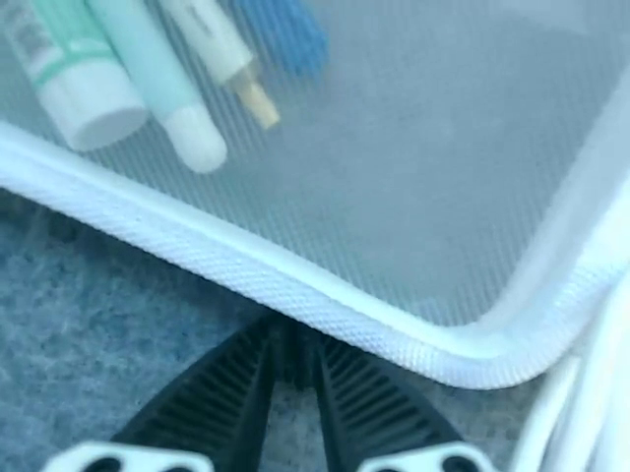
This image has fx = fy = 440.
Q: The spot at [364, 353] — depth?
Options: 0.110 meters | 0.239 meters | 0.051 meters
A: 0.110 meters
Q: Where along the depth axis is the spot at [202, 383], counting from the camera?
Options: 0.169 meters | 0.095 meters
A: 0.095 meters
Q: quick q: the spot at [301, 367] under 0.2 meters from the cam?
Options: Yes | No
A: Yes
Q: I'd like the distance from the camera to the spot at [331, 357].
Options: 0.230 meters | 0.051 meters | 0.488 meters | 0.108 meters
A: 0.108 meters
Q: How far from the camera would you say the spot at [441, 115] is?
Options: 0.112 meters | 0.241 meters | 0.052 meters
A: 0.112 meters
Q: At what distance from the camera does the spot at [467, 145] appear?
Options: 0.113 meters | 0.463 meters | 0.229 meters | 0.056 meters
A: 0.113 meters
